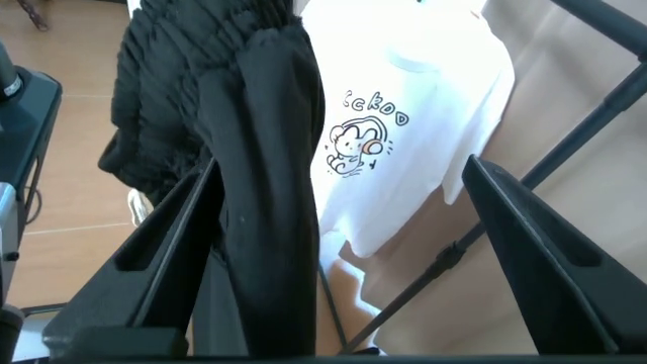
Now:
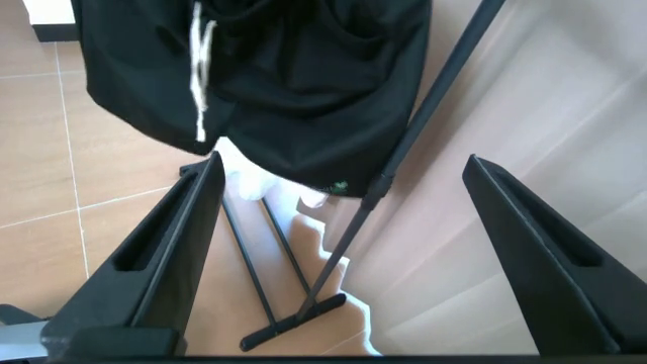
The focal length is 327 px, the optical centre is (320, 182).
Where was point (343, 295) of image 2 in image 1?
[376, 350]
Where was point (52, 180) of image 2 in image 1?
[127, 192]
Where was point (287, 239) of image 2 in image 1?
[327, 282]
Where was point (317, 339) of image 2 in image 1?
out of view
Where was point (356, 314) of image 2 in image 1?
out of view
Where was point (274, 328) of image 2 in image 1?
out of view
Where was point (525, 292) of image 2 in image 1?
on the gripper
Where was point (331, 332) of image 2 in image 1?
out of view
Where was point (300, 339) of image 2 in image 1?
out of view
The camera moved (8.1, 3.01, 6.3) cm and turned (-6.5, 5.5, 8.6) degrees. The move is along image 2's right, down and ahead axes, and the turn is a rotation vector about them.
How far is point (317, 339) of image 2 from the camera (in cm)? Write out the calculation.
In image 1: out of view, so can't triangulate
Depth ≈ 116.0 cm
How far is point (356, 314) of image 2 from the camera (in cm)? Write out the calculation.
In image 1: out of view, so can't triangulate
Depth ≈ 123.5 cm
